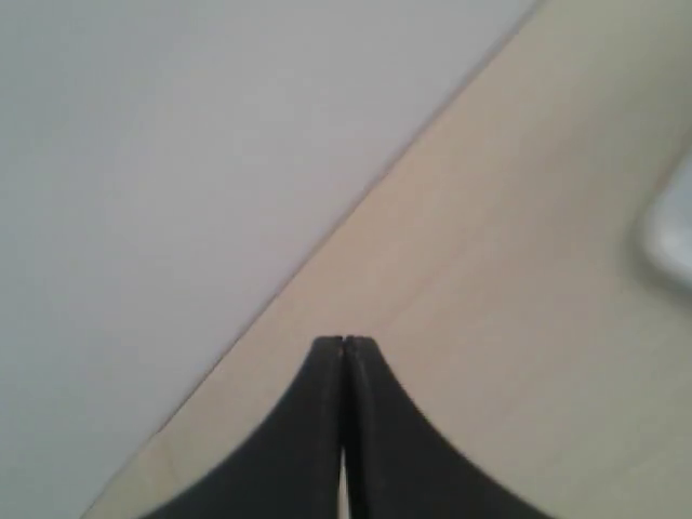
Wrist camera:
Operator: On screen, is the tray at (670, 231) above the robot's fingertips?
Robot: yes
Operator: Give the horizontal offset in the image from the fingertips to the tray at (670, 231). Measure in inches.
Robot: right: 8.2 inches
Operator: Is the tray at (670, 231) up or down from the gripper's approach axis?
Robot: down
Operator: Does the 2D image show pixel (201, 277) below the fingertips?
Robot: no
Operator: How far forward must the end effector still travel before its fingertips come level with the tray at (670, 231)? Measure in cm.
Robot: 22.3 centimeters
